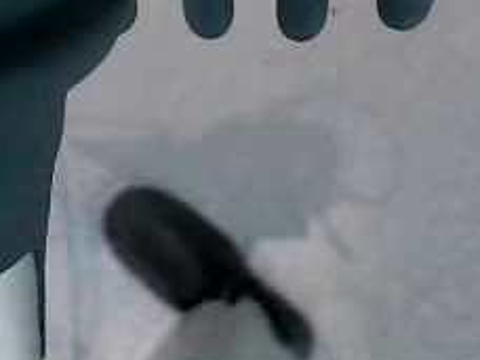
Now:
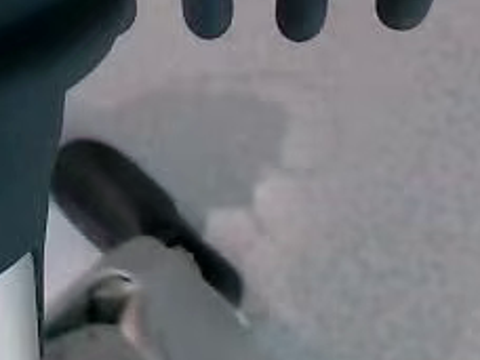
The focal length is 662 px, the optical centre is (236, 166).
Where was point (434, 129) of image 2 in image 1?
out of view
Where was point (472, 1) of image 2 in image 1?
out of view
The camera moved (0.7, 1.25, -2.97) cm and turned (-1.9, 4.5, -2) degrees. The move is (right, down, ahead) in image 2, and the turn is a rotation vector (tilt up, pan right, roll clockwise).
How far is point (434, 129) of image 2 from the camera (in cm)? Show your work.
Match in image 1: out of view, so can't triangulate
Depth ≈ 55.8 cm
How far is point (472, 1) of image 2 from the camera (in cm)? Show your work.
Match in image 1: out of view, so can't triangulate
Depth ≈ 56.6 cm
